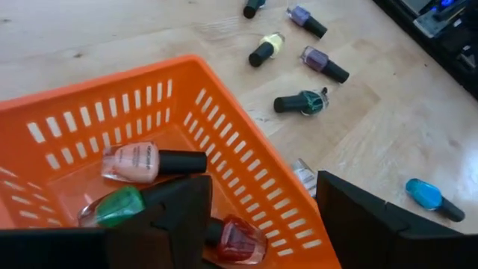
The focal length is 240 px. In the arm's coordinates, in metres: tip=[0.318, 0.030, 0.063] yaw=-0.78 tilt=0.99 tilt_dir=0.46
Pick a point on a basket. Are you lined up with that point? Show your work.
Basket: at (165, 103)
Going straight down, the gripper lands at: (210, 215)
Error right in the image ≈ -0.045 m
Error up in the image ≈ 0.062 m
Image right, in the arm's axes = (cos(yaw), sin(yaw)) = (cos(-0.78), sin(-0.78)) = (0.711, -0.703)
Image up, in the arm's axes = (-sin(yaw), cos(yaw)) = (0.703, 0.711)
Move = error right × image right + error up × image up = -0.045 × (0.711, -0.703) + 0.062 × (0.703, 0.711) = (0.012, 0.076) m
New position = tip + move = (0.318, 0.030) + (0.012, 0.076) = (0.330, 0.106) m
Distance to move = √(0.012² + 0.076²) = 0.077 m
Lined up (within 0.02 m)? 0.077 ≥ 0.02, so no
